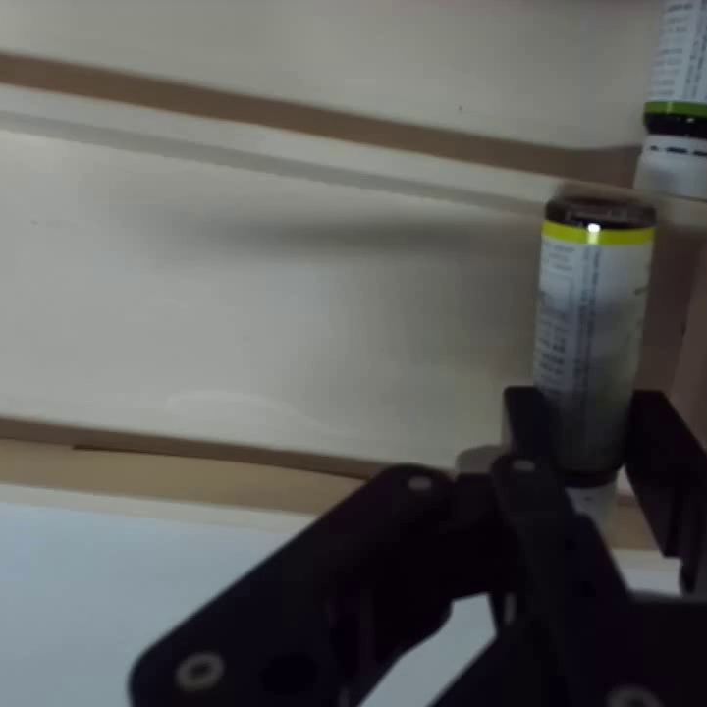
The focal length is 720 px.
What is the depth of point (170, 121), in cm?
16.1
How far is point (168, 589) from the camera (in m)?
0.213
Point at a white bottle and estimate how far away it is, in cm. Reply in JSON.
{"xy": [590, 333], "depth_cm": 15.3}
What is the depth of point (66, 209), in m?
0.180
